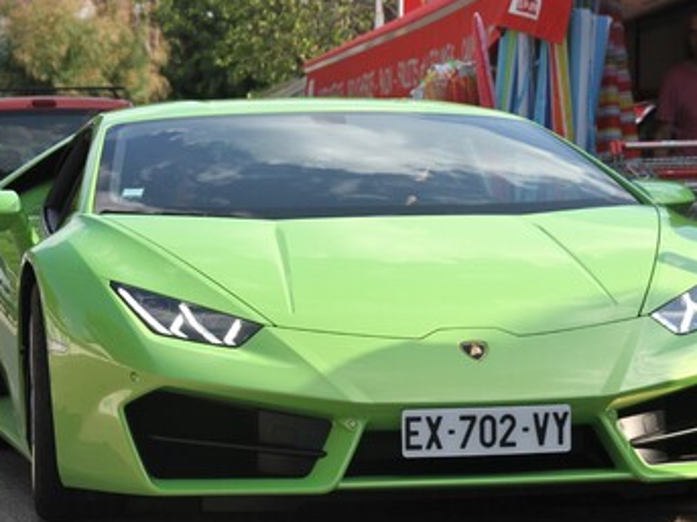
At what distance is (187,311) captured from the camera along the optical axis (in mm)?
5651

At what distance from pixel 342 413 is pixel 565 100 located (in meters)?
5.60

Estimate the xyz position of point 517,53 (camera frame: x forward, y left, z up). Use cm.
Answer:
(1122, -86, 106)

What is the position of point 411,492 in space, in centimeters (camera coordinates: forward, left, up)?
(558, -16, -59)

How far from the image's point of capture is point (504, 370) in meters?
5.54

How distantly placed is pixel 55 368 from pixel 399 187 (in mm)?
1286

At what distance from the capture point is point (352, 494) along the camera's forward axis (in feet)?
18.3

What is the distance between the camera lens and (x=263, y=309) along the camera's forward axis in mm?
5646

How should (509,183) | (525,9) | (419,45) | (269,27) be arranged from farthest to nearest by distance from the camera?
(269,27)
(419,45)
(525,9)
(509,183)

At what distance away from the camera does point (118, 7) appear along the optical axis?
2691 inches

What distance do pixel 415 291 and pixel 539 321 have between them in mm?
334

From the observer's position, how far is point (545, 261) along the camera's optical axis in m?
5.98

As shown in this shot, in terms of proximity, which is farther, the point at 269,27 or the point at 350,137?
the point at 269,27

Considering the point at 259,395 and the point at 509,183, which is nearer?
the point at 259,395

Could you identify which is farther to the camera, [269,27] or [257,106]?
[269,27]

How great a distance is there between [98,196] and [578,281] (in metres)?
1.53

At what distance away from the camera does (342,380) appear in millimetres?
5491

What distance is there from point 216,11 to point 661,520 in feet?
152

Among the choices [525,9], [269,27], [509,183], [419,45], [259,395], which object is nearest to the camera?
[259,395]

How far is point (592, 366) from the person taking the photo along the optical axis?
18.3 feet

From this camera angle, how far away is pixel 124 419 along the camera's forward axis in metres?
5.60

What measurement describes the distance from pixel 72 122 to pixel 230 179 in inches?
442

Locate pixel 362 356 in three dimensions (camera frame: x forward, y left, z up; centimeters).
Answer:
(555, -4, -24)
